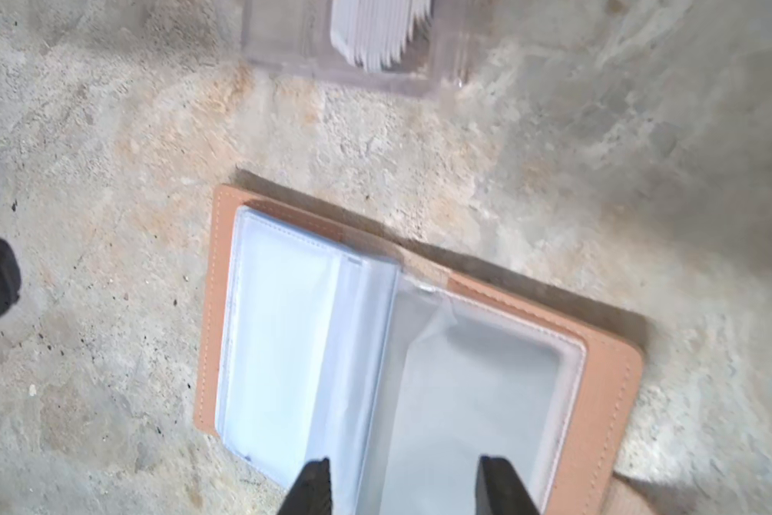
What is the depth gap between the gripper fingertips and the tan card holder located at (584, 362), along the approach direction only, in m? 0.048 meters
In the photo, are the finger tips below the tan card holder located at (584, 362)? yes
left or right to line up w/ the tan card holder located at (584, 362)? right
